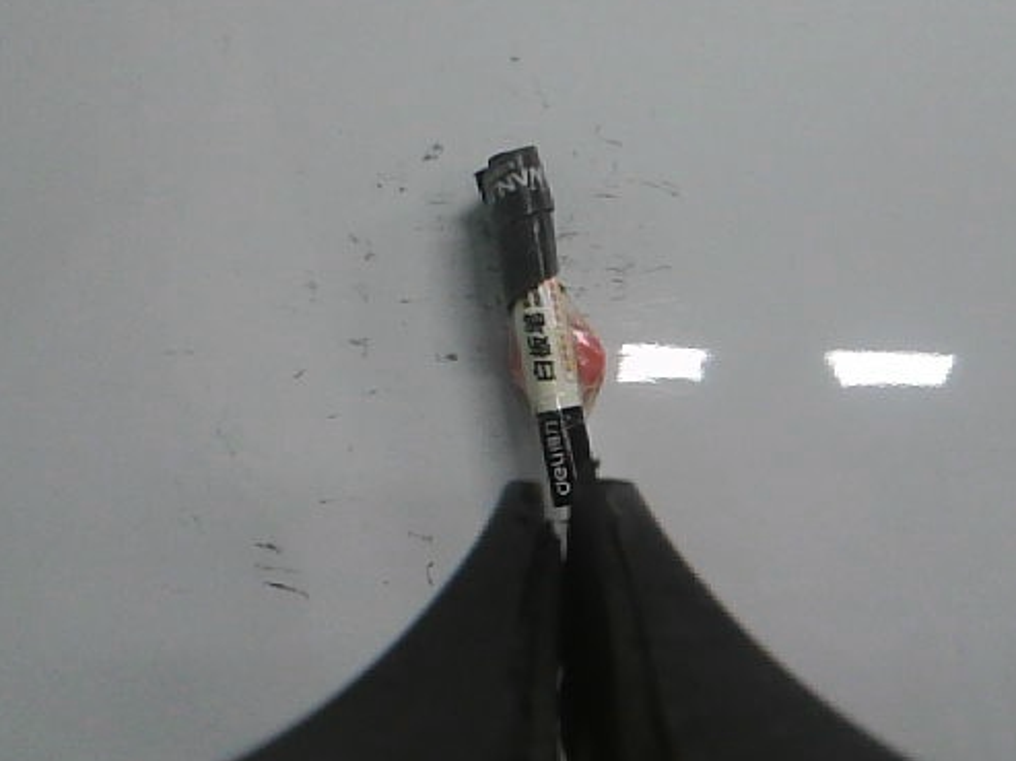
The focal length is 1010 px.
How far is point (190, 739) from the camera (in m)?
0.323
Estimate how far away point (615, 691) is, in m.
0.082
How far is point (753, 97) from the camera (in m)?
0.336
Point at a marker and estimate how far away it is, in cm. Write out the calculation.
Position in the image: (516, 188)
Edge pixels: (516, 340), (572, 328)
Size in pixels = sqrt((572 - 516)**2 + (340 - 328)**2) = 57 px
Real size ~ 1.7 cm
Distance = focal length * real size / size in pixels = 1010 * 1.7 / 57 = 30.1 cm
